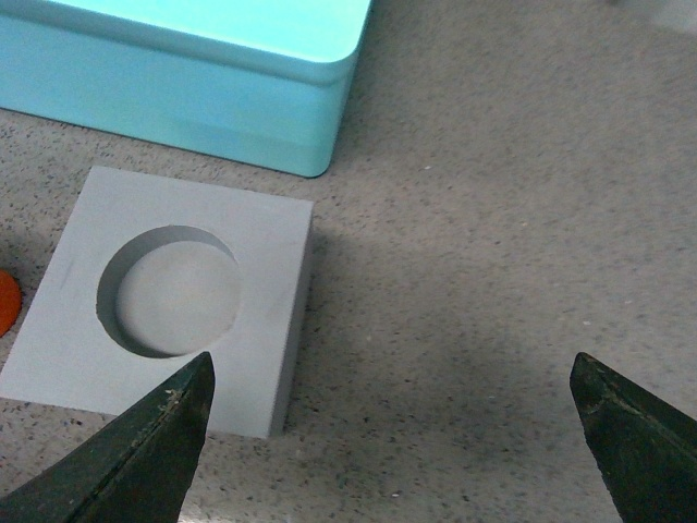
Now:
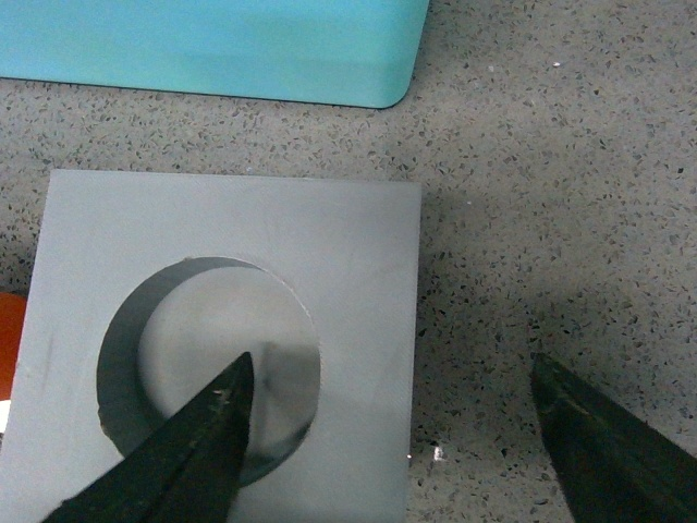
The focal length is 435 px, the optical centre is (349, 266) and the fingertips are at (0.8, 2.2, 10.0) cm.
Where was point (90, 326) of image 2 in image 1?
[99, 257]
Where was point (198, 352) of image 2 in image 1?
[160, 292]
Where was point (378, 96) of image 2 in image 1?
[306, 168]
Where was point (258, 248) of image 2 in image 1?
[215, 224]
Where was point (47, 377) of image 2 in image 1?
[64, 283]
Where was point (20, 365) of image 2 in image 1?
[47, 274]
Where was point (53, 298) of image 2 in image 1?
[79, 237]
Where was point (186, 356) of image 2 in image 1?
[152, 293]
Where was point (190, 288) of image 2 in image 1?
[164, 251]
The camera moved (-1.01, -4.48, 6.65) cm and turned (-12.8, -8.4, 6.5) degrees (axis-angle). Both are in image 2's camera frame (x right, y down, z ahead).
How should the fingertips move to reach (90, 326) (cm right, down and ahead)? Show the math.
Match in image 1: (99, 257)
Lens distortion: small
With the camera's turn undone = (99, 257) rotated by (12.8, 8.4, -6.5) degrees = (169, 186)
Shift in y = 186 - 326 = -140 px
Pixels from centre = 186 - 266 = -80 px
Depth = (focal length * move down - pixels from centre * move ahead) / shift = (435 * (-4.48) - (-80) * 6.65) / (-140) = (-1948.8 - (-532)) / (-140) = -1416.8 / (-140) = 10.1 cm
Right of the camera = (x - centre x) * depth / focal length = (90 - 349) * 10.1 / 435 = -6.0 cm
Down from the camera = (y - centre y) * depth / focal length = (326 - 266) * 10.1 / 435 = 1.4 cm
From the fingertips = (right, down, depth) - fingertips = (-6.0, 1.4, 10.1) - (0.8, 2.2, 10.0) = (-6.8, -0.8, 0.1) cm
Between the fingers? no
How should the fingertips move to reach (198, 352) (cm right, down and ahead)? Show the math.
Match in image 1: (160, 292)
Lens distortion: small
With the camera's turn undone = (160, 292) rotated by (12.8, 8.4, -6.5) degrees = (229, 212)
Shift in y = 212 - 352 = -140 px
Pixels from centre = 212 - 266 = -54 px
Depth = (focal length * move down - pixels from centre * move ahead) / shift = (435 * (-4.48) - (-54) * 6.65) / (-140) = (-1948.8 - (-359.1)) / (-140) = -1589.7 / (-140) = 11.4 cm
Right of the camera = (x - centre x) * depth / focal length = (198 - 349) * 11.4 / 435 = -4.0 cm
Down from the camera = (y - centre y) * depth / focal length = (352 - 266) * 11.4 / 435 = 2.3 cm
From the fingertips = (right, down, depth) - fingertips = (-4.0, 2.3, 11.4) - (0.8, 2.2, 10.0) = (-4.8, 0.1, 1.4) cm
Between the fingers? maybe
